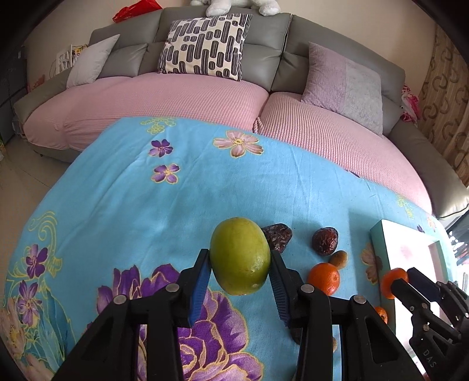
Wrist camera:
<question>Which way, closer to the camera or farther from it, must the green lemon be carried to arrive at the blue flowered cloth at 147,211?
A. closer B. farther</question>
<answer>B</answer>
<question>To bring the blue flowered cloth at 147,211 to the green lemon, is the motion to the right or to the left in the image?
A. right B. left</question>
<answer>A</answer>
<question>Does the green lemon measure wider than 2 centimeters?
A. Yes B. No</question>
<answer>A</answer>
